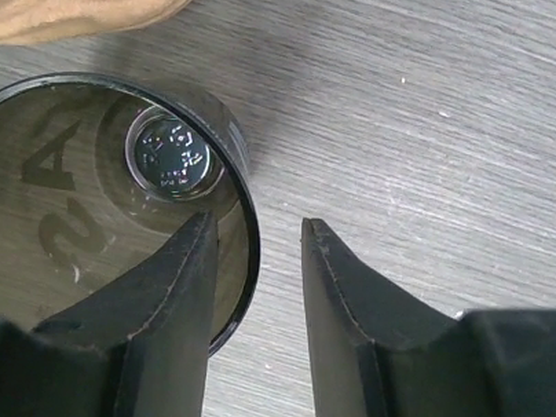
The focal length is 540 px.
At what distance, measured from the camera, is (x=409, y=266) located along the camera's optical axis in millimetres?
239

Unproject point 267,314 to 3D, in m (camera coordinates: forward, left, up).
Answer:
(0.252, 0.005, -0.048)

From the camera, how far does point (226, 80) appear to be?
0.215 m

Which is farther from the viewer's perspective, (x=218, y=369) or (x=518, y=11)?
(x=218, y=369)

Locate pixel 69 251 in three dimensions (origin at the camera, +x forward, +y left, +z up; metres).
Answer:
(0.187, 0.073, -0.015)

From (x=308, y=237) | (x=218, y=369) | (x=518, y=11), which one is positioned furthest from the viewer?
(x=218, y=369)

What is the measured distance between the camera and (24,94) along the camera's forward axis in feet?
0.496

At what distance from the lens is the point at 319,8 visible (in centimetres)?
20.3

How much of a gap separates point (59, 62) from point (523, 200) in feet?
0.658

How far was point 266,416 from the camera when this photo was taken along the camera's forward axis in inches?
10.72

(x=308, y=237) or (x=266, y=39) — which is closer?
(x=308, y=237)

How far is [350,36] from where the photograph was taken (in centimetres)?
20.6

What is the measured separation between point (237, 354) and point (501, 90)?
0.543ft

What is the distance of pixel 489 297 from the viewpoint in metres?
0.242

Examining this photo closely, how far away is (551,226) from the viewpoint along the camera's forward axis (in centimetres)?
22.9

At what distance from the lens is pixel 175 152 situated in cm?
22.3

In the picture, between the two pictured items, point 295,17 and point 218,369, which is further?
point 218,369

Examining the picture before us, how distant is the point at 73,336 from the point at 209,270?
0.089 m

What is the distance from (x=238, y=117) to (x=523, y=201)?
123 millimetres

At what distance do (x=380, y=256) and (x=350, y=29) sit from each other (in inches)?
3.84

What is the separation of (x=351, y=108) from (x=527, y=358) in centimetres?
19.0

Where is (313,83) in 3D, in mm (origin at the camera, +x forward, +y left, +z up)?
(214, -14, 50)

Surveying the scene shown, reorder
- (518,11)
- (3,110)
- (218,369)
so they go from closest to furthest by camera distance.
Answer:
1. (3,110)
2. (518,11)
3. (218,369)
